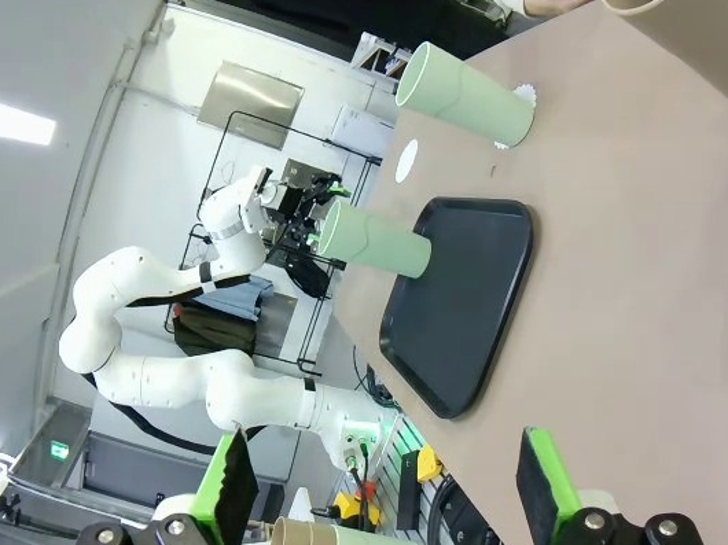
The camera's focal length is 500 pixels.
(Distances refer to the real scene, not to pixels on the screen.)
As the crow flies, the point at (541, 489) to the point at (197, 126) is 175.1 in.
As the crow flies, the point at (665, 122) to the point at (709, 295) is 6.6 in.
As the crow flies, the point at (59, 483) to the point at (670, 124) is 206.9 in.
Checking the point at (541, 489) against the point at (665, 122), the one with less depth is the point at (541, 489).
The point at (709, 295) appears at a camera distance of 11.1 in.
